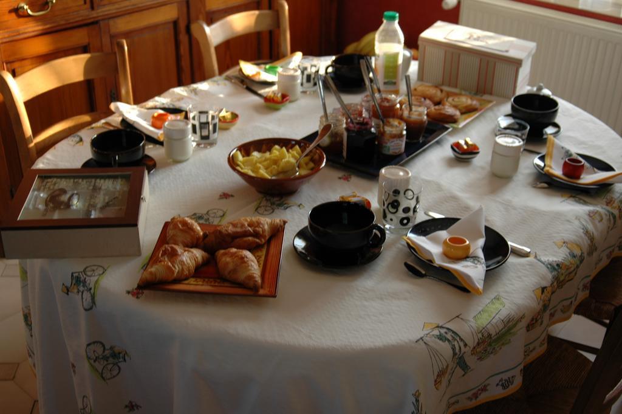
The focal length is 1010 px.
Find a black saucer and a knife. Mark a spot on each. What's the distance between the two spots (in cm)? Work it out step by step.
Black saucer: pixel (331, 254), depth ≈ 180.5 cm
Knife: pixel (512, 246), depth ≈ 186.3 cm
Difference across the image ≈ 33.3 cm
Depth difference = 186.3 - 180.5 = 5.8 cm
Total distance = sqrt(difference across the image^2 + depth difference^2) = sqrt(33.3^2 + 5.8^2) = 33.8 cm
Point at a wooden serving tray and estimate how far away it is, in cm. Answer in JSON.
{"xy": [226, 286], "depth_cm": 172.1}
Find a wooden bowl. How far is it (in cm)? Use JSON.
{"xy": [277, 182], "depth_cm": 197.0}
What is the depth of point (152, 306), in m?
1.69
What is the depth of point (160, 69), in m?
3.38
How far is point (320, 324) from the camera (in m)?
1.67
